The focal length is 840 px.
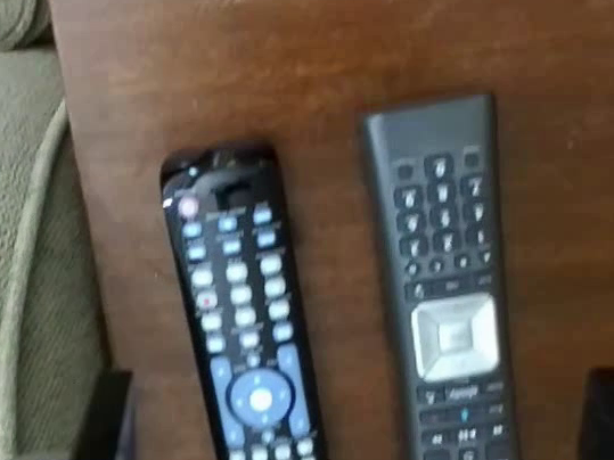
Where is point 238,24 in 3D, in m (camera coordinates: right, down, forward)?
(-0.028, -0.081, 0.337)

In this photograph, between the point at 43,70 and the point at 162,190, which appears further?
the point at 43,70

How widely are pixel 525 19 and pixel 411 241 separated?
0.318ft

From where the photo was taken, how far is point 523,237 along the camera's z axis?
36.8cm

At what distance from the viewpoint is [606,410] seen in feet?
0.51

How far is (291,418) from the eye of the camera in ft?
1.15

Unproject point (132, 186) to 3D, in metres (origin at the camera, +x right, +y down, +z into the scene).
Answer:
(-0.074, -0.019, 0.349)

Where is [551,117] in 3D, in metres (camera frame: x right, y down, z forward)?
(0.097, -0.045, 0.357)

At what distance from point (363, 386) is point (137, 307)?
0.354ft

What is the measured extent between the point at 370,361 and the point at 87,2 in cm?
19.4

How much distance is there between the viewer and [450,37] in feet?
1.13

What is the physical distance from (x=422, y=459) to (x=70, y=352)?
6.18 inches

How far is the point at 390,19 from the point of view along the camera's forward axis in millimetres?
342

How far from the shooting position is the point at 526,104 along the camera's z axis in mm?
355

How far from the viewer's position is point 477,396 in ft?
1.17

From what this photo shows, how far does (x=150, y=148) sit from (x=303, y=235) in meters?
0.07

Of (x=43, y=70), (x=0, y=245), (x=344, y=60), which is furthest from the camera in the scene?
(x=43, y=70)

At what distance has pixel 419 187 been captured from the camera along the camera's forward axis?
33.4cm

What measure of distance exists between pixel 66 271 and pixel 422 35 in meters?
0.17

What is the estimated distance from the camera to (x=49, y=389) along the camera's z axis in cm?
31.2

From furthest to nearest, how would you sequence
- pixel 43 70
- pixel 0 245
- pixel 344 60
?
pixel 43 70, pixel 344 60, pixel 0 245

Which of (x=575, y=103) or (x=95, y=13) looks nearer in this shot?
(x=95, y=13)

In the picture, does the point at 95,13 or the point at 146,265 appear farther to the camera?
the point at 146,265
